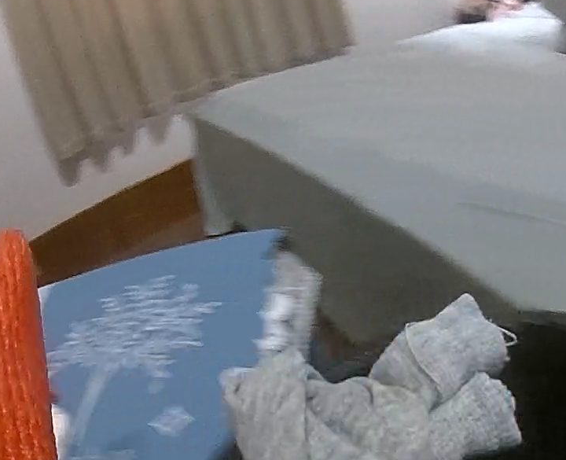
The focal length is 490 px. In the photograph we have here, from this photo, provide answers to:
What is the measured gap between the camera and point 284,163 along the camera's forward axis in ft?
3.265

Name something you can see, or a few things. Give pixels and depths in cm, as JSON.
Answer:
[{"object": "grey rag", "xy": [371, 434], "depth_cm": 8.4}]

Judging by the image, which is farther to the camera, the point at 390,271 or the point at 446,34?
the point at 446,34

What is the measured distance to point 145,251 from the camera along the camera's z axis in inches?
79.94

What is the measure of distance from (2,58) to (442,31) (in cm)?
196.0

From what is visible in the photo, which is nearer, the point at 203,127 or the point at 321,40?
the point at 203,127

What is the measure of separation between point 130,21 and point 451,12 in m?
1.821

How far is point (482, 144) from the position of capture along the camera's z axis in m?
0.704

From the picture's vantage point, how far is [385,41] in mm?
2529

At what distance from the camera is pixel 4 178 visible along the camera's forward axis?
79.53 inches

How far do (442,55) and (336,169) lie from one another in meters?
0.894

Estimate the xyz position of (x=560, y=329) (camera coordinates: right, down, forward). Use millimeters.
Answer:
(174, 58, 263)

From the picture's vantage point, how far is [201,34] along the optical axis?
209.8 cm

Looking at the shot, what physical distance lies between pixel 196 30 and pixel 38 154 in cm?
90.7

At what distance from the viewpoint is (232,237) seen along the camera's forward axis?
1.852ft

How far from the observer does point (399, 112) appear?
963mm

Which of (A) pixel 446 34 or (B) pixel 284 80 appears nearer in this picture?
(B) pixel 284 80

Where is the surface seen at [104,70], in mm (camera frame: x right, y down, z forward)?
(-805, -740, 1991)
